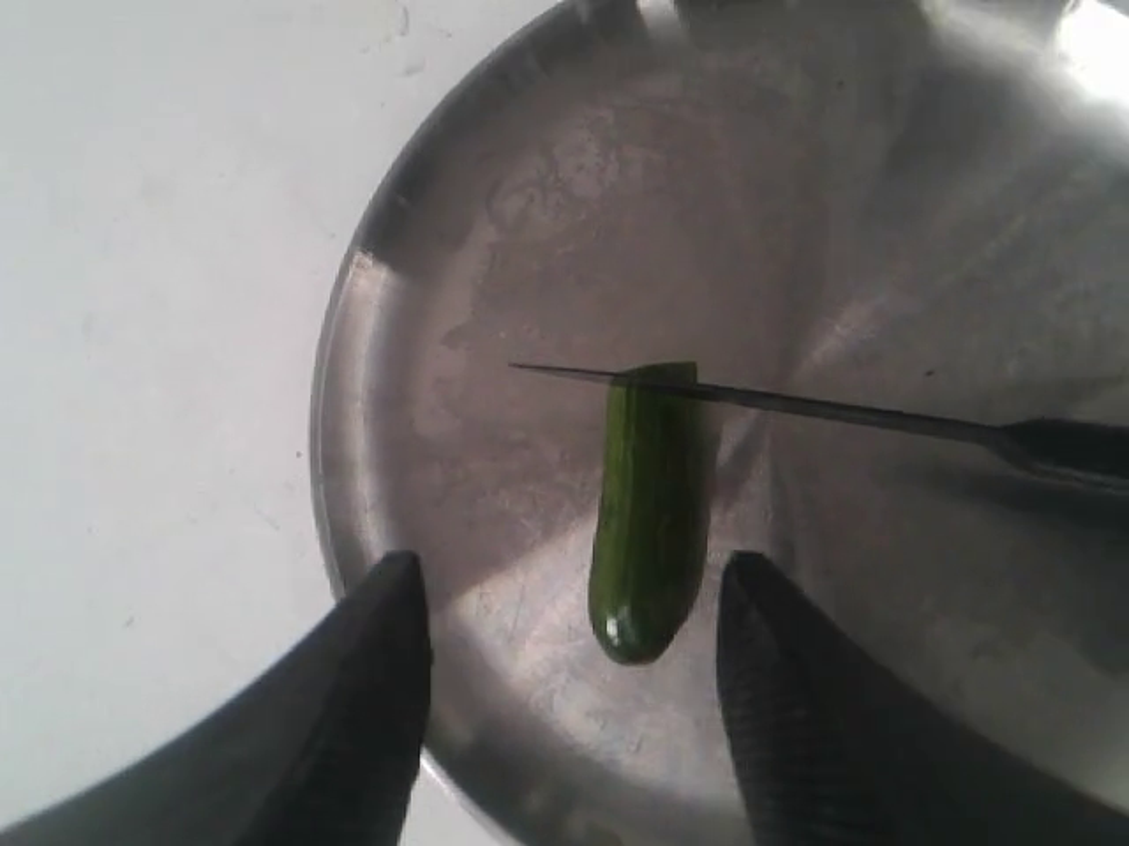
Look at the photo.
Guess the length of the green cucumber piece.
7.6 cm
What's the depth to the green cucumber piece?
21.0 cm
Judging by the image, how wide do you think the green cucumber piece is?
2.8 cm
